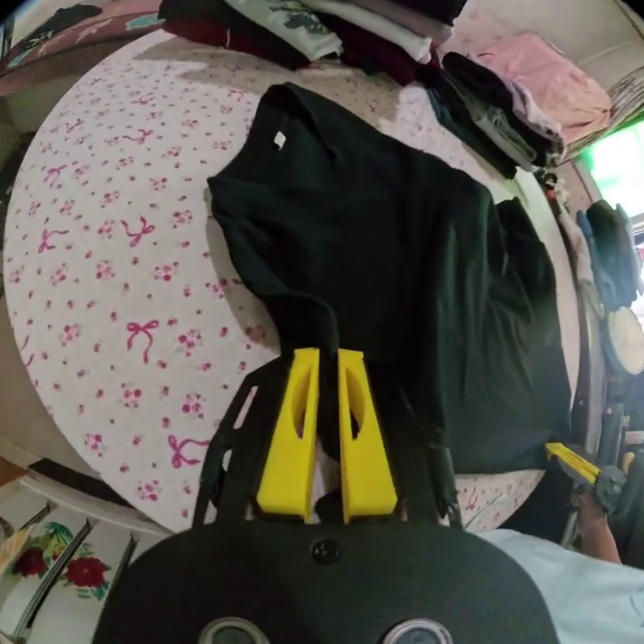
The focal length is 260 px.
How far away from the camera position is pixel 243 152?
0.213m

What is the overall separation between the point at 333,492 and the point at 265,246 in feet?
0.691

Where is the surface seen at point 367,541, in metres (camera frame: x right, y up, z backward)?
(0.010, -0.047, -0.042)

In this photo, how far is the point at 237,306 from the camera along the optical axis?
18.4cm

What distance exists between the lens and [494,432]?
253 millimetres

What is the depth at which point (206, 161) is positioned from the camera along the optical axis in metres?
0.201

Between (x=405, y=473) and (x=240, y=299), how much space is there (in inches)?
6.36

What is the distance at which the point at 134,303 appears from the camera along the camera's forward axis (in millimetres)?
156

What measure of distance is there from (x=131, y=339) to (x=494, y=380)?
37.4 centimetres

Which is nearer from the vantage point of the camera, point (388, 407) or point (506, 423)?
point (388, 407)

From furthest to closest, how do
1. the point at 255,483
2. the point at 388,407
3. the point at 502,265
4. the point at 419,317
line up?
the point at 502,265 > the point at 419,317 > the point at 388,407 > the point at 255,483

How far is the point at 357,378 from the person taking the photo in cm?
10.0

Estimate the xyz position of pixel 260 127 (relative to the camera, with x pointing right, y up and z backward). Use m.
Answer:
(-0.064, 0.205, -0.224)

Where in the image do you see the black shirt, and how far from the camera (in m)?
(398,274), 0.231 m

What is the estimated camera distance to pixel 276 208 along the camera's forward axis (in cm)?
21.5

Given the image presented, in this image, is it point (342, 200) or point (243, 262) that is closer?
point (243, 262)

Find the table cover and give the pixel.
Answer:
(99, 274)

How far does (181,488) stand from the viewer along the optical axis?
138 mm
